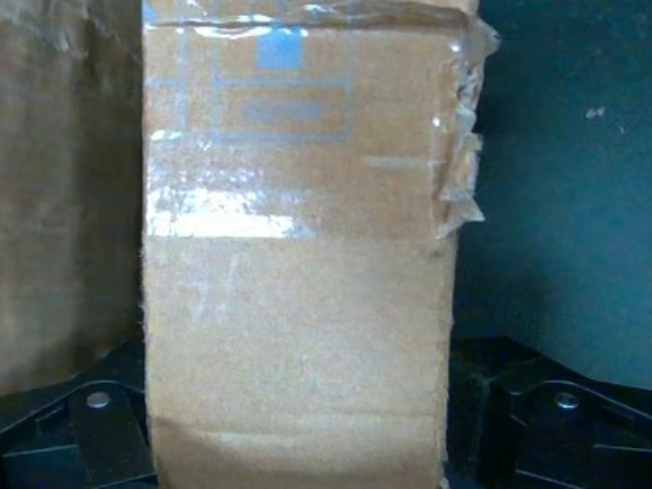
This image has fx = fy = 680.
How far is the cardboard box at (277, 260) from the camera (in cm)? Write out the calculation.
Physical size: about 5.2 cm
Edges: (144, 260), (453, 260)
Size in pixels = 453 - 144 = 309 px
Distance = focal length * physical size / size in pixels = 680 * 5.2 / 309 = 11.4 cm
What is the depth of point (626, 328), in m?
0.212
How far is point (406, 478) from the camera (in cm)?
11.7
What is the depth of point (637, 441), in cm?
11.3
